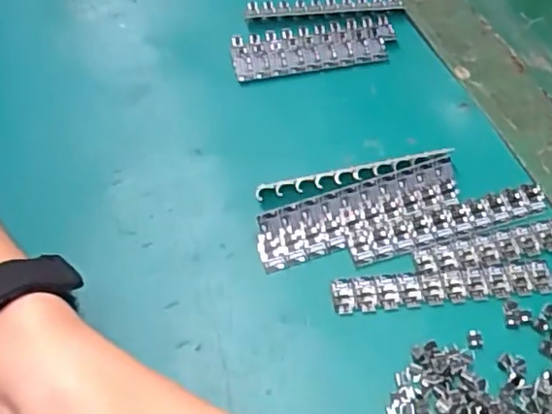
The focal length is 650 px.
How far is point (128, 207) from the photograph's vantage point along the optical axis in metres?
0.361

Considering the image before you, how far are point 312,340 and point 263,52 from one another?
195 mm

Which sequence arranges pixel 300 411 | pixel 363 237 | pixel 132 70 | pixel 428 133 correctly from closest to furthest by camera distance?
pixel 300 411, pixel 363 237, pixel 428 133, pixel 132 70

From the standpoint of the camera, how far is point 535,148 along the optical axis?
0.357 meters

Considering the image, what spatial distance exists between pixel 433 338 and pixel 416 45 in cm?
21.3

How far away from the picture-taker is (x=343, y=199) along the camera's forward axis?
0.337 m

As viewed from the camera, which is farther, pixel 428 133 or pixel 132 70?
pixel 132 70

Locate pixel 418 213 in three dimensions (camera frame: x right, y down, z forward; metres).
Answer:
(0.076, 0.003, 0.335)

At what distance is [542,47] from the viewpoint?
42.1 cm

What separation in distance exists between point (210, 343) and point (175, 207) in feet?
0.272

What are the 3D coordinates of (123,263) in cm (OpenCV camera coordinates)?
(-7.5, 2.8, 33.9)

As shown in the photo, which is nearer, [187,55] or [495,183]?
[495,183]

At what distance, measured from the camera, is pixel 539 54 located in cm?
41.4

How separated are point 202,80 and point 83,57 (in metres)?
0.085

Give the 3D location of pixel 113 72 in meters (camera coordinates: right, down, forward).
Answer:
(-0.102, -0.087, 0.424)

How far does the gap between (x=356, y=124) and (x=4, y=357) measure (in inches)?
8.92

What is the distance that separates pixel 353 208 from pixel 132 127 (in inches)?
5.80

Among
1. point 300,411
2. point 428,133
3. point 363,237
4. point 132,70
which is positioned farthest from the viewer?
point 132,70

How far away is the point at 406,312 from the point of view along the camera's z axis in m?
0.307

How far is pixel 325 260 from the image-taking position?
0.329 metres

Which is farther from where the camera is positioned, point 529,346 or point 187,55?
point 187,55

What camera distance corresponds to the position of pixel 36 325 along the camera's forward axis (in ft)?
0.788

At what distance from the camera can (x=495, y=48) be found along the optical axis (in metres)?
0.413
